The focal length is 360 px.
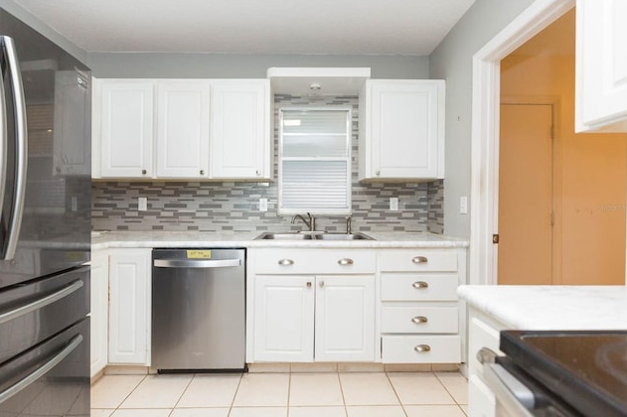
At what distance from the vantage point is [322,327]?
2316 mm

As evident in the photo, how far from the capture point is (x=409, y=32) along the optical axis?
2.64 meters

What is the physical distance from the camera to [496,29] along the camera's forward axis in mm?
2001

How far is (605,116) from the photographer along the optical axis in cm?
88

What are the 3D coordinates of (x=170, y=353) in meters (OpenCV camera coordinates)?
(-0.90, 0.92, 2.27)

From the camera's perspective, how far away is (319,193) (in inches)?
123

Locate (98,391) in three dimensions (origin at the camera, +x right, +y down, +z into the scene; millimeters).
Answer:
(-1276, 1090, 2137)

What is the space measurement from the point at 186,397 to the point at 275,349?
1.88 feet

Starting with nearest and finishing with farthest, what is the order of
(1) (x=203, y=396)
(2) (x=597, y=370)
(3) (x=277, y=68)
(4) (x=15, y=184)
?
(2) (x=597, y=370), (4) (x=15, y=184), (1) (x=203, y=396), (3) (x=277, y=68)

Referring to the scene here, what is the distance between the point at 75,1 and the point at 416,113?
2.41 meters

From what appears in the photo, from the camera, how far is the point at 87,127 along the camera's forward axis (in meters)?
1.59

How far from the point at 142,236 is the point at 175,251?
0.44 metres

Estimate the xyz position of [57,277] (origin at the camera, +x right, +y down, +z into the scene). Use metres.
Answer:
(-1.01, 0.27, 1.41)

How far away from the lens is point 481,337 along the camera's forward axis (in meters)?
1.00

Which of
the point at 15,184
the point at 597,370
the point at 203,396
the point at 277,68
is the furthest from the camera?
the point at 277,68

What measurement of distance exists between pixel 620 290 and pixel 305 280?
5.20ft

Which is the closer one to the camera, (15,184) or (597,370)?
(597,370)

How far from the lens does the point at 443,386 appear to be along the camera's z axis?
2.20m

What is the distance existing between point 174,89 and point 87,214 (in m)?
1.40

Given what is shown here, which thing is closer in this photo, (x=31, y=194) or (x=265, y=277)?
(x=31, y=194)

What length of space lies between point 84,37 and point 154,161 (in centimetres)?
111

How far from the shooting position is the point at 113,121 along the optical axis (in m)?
2.66

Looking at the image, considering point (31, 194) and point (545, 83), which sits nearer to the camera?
point (31, 194)
